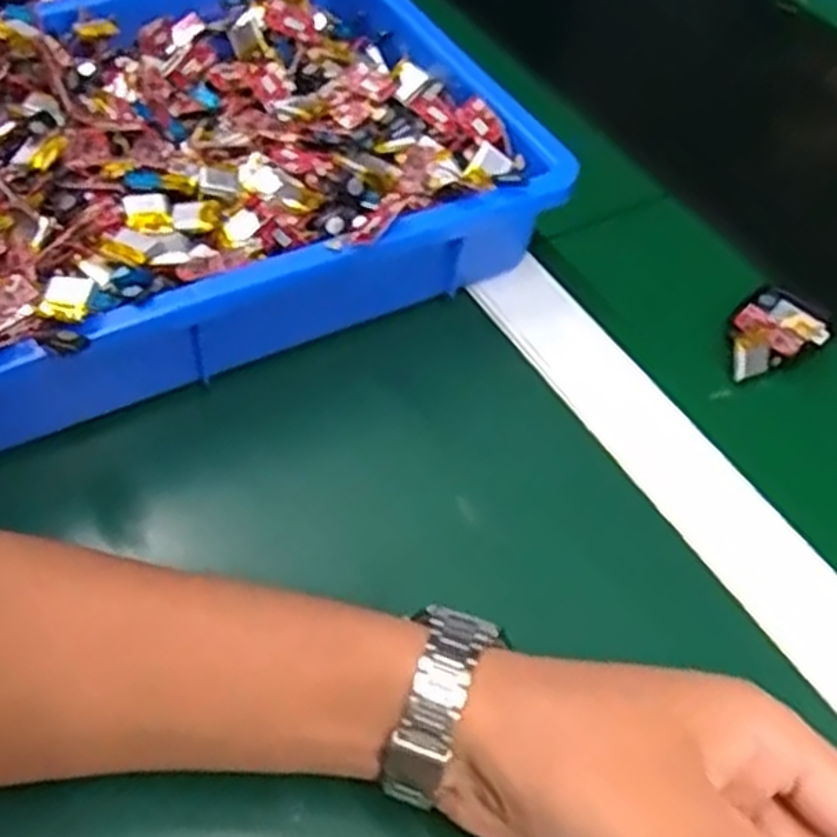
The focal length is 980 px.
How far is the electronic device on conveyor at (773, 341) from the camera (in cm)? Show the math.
Endpoints: (730, 375), (830, 325)
Actual size ~ 5.2 cm
Apparent size = sqrt((830 - 730)**2 + (375 - 325)**2) = 112 px
Depth = focal length * actual size / apparent size = 980 * 5.2 / 112 = 45.5 cm
